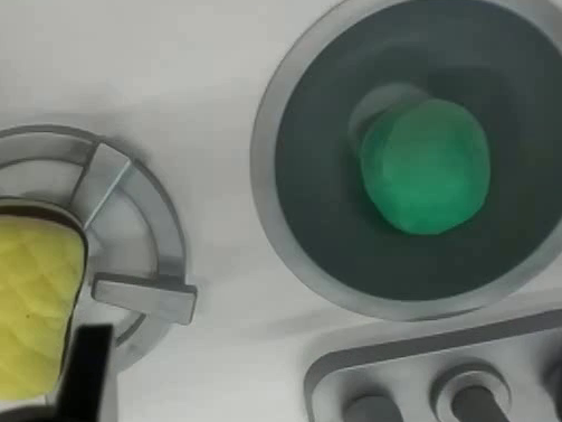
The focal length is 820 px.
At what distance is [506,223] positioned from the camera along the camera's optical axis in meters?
0.408

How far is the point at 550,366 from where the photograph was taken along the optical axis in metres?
0.426

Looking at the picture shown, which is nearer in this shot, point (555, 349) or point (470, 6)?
point (470, 6)

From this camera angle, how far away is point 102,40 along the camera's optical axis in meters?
0.362

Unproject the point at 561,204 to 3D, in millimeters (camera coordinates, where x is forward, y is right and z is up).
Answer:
(406, 132, 2)

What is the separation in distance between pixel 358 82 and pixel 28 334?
7.31 inches

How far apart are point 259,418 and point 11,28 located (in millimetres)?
231

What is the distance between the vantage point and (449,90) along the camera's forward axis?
39.1 centimetres

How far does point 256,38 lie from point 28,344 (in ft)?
0.549

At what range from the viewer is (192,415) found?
42.6 centimetres

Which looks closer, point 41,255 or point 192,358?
point 41,255

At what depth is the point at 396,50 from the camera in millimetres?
382

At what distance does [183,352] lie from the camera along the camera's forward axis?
413 millimetres

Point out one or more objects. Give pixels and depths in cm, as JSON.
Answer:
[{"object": "white bench", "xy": [184, 64], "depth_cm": 37.0}, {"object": "central burner", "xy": [148, 298], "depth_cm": 37.5}, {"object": "round grey sink", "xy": [266, 143], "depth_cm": 38.3}]

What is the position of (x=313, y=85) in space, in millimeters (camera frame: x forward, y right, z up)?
(379, 14, 56)

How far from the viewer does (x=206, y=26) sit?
36.6 centimetres

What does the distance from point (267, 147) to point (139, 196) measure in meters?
0.064

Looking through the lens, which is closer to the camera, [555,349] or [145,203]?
[145,203]
